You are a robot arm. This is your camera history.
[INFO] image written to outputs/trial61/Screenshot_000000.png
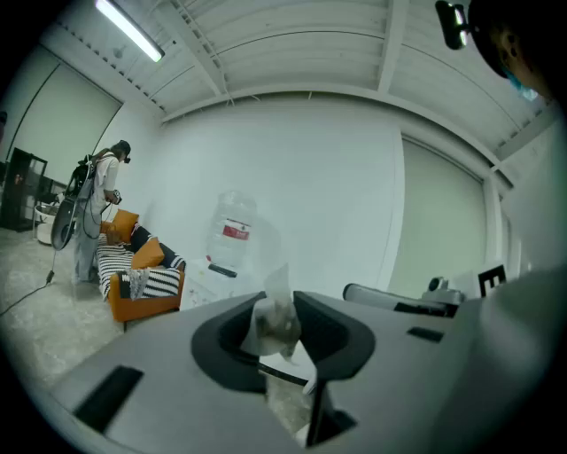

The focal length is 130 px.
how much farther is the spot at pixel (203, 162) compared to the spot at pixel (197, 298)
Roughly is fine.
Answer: It's 60 cm farther away.
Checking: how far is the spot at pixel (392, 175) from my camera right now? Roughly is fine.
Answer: About 83 cm from the camera.
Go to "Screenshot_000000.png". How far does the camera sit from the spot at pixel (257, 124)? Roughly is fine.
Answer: Around 120 cm.
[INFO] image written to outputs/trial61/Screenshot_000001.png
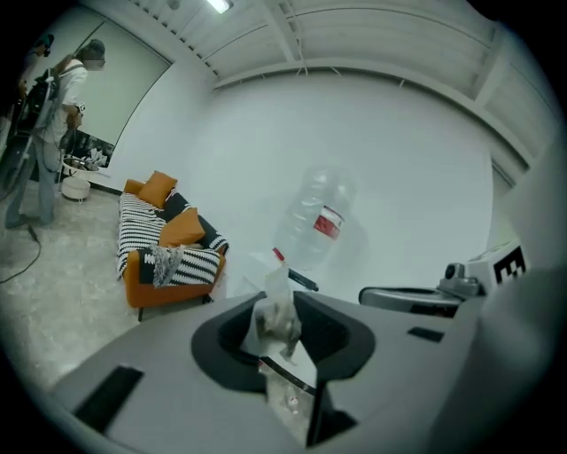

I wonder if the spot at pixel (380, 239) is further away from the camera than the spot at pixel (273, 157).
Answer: No.
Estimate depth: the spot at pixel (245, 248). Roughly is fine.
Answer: Estimated at 96 cm.
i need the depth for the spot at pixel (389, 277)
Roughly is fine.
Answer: Estimated at 58 cm.
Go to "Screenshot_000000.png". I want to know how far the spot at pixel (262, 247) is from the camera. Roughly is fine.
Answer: Around 95 cm.
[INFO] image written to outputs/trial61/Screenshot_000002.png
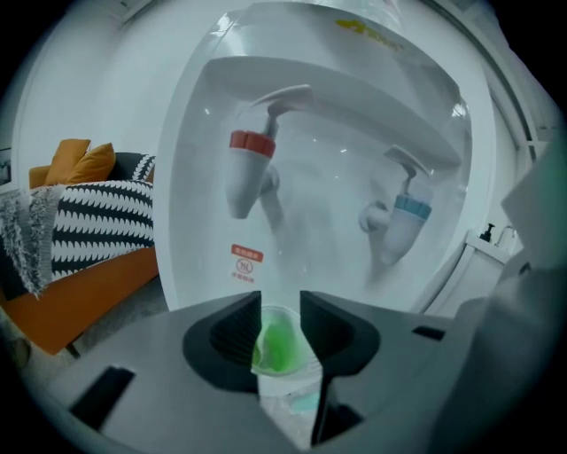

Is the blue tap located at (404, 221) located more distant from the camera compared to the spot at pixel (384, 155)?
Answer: No.
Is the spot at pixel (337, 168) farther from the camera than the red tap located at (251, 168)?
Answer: Yes.
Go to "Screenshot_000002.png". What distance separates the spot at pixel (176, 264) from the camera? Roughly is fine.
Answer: It's roughly 12 cm from the lens.
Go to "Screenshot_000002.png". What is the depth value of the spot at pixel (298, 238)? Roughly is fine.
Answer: It's 13 cm away.
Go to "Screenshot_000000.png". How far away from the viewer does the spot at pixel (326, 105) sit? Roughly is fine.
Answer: 106 cm from the camera.
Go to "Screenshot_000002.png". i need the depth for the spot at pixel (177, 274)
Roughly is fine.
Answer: Depth: 12 cm.
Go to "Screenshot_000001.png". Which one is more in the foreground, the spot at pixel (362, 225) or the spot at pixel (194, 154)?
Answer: Looks like the spot at pixel (362, 225).
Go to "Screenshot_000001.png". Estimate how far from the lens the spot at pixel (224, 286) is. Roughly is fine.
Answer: Close to 98 cm.
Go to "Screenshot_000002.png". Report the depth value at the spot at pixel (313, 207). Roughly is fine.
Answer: The camera is 12 cm from the spot at pixel (313, 207).
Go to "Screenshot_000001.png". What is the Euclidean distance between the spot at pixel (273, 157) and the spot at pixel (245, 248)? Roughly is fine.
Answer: It's about 75 cm.
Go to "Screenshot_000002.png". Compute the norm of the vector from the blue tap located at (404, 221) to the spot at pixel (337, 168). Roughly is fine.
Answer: I'd say 7 cm.
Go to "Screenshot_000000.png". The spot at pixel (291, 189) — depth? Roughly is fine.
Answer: Estimated at 99 cm.
